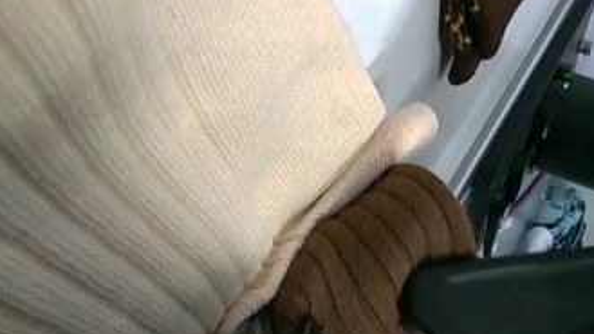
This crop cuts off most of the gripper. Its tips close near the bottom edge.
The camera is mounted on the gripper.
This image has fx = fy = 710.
- What is the forward (approach-axis) distance from the jaw tips to the brown cuff located at (361, 262)? [mm] Leave out the unit.
= 12
- Would you say the brown cuff located at (361, 262) is left or right of the gripper?
= right
